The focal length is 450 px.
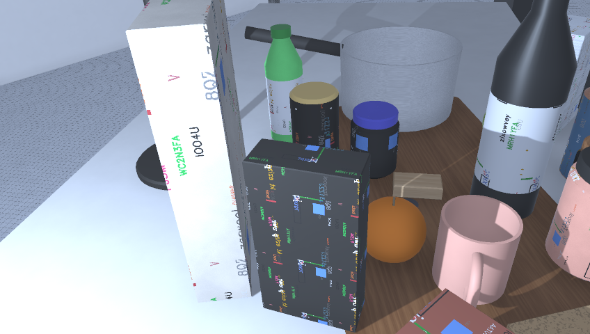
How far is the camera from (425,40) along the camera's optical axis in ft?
2.688

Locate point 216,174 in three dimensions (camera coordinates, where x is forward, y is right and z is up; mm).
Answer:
(378, -66, -6)

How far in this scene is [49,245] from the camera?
551 mm

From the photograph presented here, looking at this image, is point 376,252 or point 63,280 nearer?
point 376,252

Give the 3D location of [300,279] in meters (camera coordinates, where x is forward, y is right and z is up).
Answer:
(0.407, 0.005, -0.102)

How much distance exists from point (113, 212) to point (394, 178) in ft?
1.243

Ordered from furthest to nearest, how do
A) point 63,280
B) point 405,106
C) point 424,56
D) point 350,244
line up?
point 424,56 → point 405,106 → point 63,280 → point 350,244

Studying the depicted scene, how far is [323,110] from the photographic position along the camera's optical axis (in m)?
0.577

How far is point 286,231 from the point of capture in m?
0.379

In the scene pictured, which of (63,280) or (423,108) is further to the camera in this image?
(423,108)

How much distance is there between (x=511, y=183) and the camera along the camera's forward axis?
51.1 cm

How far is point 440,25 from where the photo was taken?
1197 mm

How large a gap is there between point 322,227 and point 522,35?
287 mm

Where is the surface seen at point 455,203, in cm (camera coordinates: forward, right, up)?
(45.5, 16.3, -3.7)

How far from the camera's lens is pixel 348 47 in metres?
0.808

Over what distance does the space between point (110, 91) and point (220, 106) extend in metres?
2.394

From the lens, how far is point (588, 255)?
437 mm

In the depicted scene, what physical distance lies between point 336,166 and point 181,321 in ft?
0.776

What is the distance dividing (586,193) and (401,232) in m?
0.173

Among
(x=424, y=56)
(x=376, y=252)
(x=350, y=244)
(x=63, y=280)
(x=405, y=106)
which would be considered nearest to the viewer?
(x=350, y=244)

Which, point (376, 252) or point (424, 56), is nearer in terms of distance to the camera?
point (376, 252)

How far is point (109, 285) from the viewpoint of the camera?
0.490 metres

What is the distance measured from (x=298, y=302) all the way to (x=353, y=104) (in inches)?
16.30
